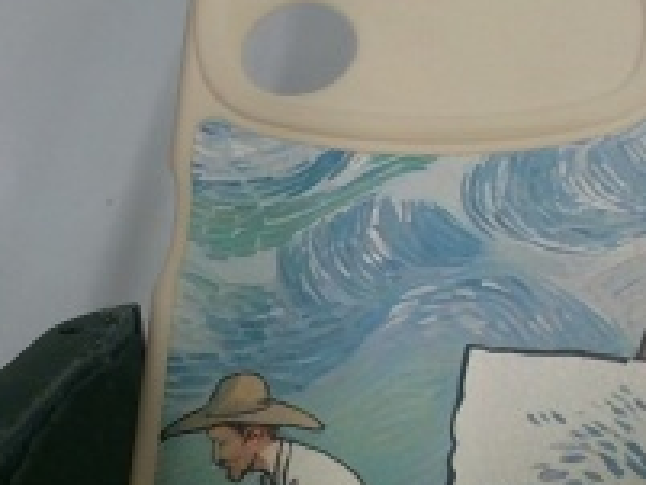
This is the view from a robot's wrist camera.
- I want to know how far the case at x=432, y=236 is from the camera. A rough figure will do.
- ~0.09 m
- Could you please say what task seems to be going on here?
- The robot or hand-held gripper seems to be approaching or handling a decorated phone case.
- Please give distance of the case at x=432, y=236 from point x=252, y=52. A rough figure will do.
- ~0.04 m
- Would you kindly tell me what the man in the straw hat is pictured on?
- The man in the straw hat is pictured on the phone case.
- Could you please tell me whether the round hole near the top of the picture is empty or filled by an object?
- Empty
